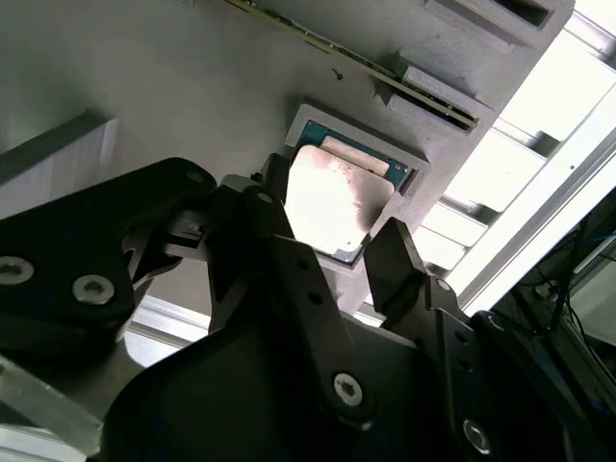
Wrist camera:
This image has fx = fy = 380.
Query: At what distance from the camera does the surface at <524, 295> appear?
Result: about 1.155 meters
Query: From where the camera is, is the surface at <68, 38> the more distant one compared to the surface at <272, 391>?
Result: yes
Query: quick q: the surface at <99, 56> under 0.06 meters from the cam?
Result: no
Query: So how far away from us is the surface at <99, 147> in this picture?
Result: about 0.159 meters
